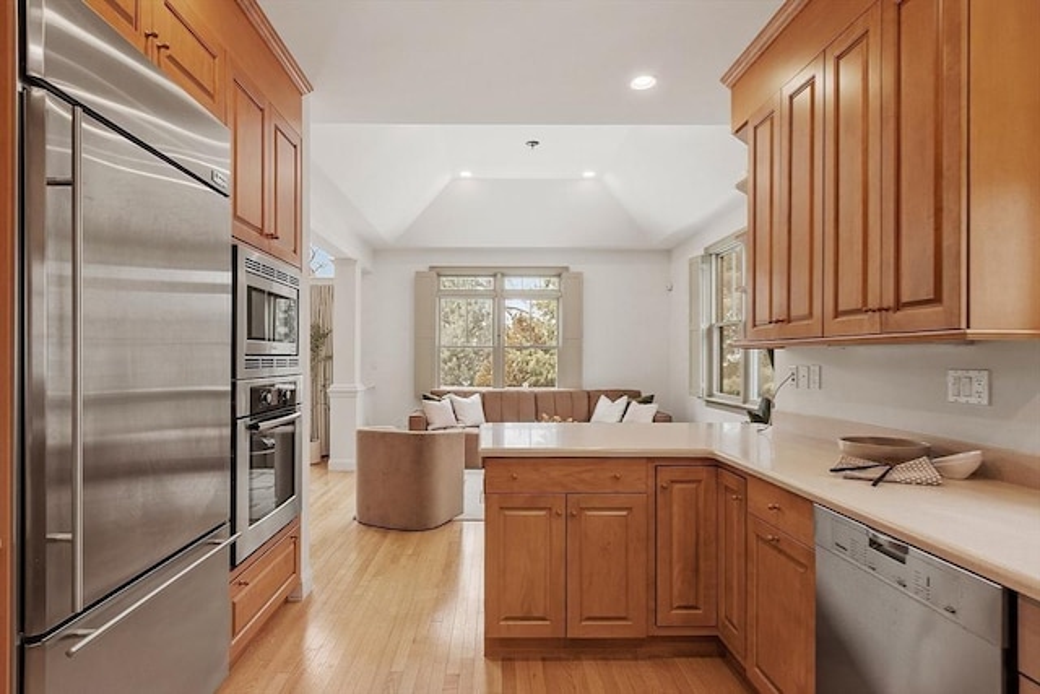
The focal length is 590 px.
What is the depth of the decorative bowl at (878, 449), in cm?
199.2
